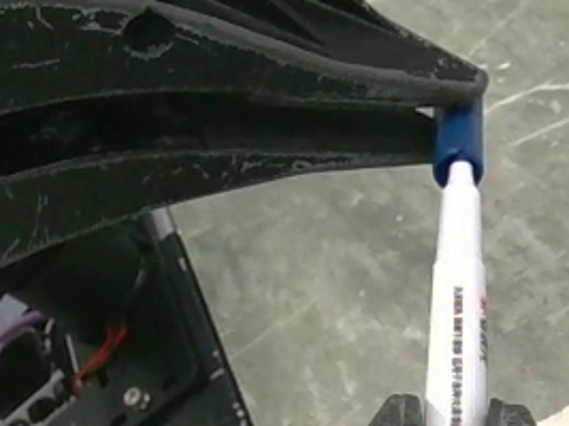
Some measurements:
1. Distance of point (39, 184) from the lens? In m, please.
Roughly 0.178 m.
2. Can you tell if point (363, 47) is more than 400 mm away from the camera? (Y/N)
N.
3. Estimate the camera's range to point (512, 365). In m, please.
Roughly 0.395 m.
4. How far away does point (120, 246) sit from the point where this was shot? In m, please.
Roughly 0.551 m.
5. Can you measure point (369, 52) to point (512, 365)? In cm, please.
Roughly 22.8 cm.
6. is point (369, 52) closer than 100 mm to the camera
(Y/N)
N.
